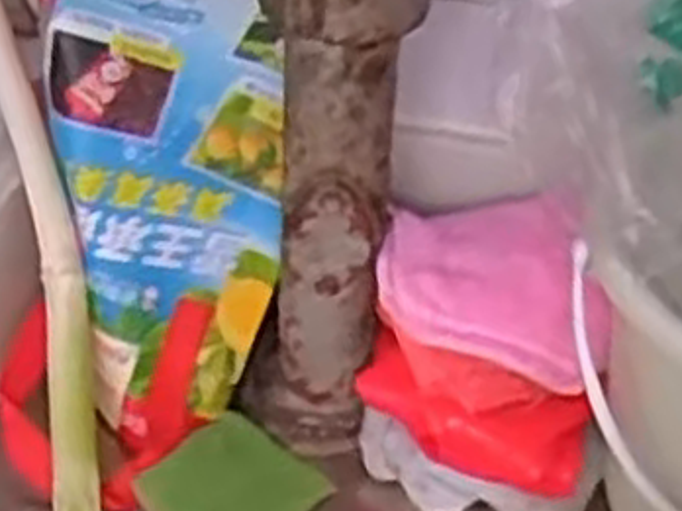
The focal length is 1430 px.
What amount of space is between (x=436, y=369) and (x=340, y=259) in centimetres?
7.7

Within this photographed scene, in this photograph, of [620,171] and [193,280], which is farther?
[193,280]

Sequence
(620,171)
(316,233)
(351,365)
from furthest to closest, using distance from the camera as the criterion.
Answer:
1. (351,365)
2. (316,233)
3. (620,171)

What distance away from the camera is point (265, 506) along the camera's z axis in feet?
2.578

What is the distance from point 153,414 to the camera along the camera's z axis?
0.816 metres

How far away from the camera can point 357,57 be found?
694 millimetres

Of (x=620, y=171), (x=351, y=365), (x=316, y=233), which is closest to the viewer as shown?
(x=620, y=171)

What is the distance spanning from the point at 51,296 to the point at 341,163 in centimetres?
18.8

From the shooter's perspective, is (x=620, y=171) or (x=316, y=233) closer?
(x=620, y=171)

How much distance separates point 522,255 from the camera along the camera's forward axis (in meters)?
0.778

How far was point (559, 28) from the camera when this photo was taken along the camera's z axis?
569mm

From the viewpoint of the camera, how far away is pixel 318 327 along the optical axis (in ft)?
2.646

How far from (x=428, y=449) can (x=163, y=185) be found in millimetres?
208

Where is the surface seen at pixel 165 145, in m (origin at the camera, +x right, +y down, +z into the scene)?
(-0.098, -0.061, 0.795)

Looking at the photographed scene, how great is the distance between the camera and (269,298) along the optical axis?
2.738 feet

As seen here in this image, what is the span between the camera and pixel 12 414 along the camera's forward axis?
0.802 metres

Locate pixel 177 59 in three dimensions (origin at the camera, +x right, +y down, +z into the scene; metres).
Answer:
(-0.090, -0.108, 0.782)

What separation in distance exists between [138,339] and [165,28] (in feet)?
0.576

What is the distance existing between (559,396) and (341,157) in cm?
17.5

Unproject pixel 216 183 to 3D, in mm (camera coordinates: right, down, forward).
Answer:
(-71, -42, 816)

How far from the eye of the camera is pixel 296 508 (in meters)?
0.793

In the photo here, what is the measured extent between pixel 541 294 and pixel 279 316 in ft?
0.524

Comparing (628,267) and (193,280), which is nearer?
(628,267)
